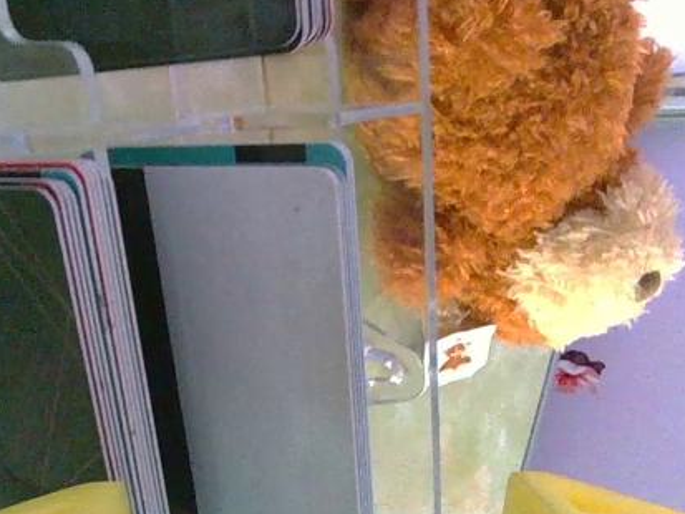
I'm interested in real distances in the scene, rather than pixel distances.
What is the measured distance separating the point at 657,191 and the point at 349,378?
0.19 metres

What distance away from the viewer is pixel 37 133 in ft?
0.50

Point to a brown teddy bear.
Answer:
(501, 72)

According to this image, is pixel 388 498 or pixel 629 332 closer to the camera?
pixel 388 498

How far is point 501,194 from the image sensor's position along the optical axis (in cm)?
21.6

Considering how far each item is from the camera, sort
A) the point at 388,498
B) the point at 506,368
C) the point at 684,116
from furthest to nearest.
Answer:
1. the point at 684,116
2. the point at 506,368
3. the point at 388,498

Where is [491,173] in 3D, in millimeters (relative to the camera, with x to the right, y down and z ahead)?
(48, -27, 210)

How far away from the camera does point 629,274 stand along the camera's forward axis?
0.782ft

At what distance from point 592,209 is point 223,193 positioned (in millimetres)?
179

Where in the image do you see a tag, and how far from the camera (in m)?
(460, 350), 0.280 m

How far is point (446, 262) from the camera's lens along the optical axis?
235 mm

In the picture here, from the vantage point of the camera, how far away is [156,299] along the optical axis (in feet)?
0.35

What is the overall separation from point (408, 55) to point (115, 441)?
0.14 metres

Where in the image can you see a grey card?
(252, 403)

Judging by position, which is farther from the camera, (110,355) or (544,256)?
(544,256)

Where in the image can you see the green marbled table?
(488, 473)

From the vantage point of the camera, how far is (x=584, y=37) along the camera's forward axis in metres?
0.20

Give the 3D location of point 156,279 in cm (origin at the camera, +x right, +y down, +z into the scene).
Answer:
(-3.1, 0.4, 10.5)

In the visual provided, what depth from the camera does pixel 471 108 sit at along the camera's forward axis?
0.20 meters

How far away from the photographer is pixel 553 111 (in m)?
0.20

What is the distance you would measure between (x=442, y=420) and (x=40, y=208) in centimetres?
29.0
